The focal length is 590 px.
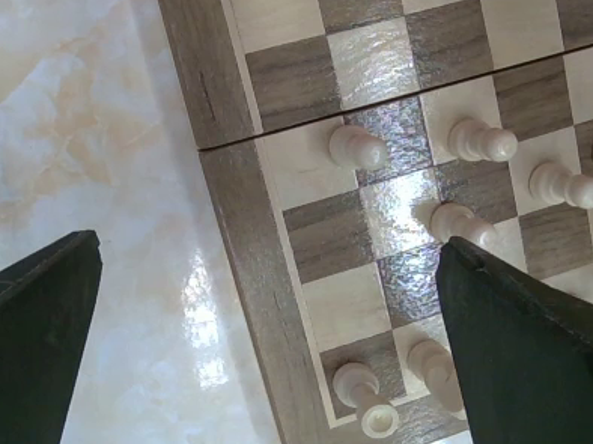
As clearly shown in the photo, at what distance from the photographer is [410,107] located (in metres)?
0.221

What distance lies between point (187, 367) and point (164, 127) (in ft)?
0.335

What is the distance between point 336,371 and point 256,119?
4.10 inches

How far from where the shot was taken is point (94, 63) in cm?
21.7

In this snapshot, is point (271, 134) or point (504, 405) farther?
point (271, 134)

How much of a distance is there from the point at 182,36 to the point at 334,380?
0.142 metres

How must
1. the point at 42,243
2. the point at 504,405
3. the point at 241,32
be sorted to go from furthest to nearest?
the point at 42,243, the point at 241,32, the point at 504,405

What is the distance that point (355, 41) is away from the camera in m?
0.212

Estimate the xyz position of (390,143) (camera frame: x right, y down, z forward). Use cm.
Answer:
(3.5, -3.0, 22.3)

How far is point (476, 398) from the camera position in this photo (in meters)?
0.126

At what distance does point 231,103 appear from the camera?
0.678 ft

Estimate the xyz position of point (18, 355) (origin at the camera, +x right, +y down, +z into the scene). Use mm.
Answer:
(-49, 24, 103)

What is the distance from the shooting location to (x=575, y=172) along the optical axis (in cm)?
24.3

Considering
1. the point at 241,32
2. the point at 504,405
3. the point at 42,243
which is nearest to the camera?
the point at 504,405

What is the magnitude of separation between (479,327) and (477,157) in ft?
0.355

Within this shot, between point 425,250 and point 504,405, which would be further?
point 425,250

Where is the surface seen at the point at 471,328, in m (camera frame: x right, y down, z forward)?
(0.036, 0.022, 0.127)

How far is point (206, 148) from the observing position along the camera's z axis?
0.685ft

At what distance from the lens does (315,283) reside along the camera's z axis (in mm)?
229

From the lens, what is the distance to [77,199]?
22.7cm

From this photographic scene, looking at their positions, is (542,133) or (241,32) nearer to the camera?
(241,32)

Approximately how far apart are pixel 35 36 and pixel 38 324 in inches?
5.61

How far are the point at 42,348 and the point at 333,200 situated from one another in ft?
0.427
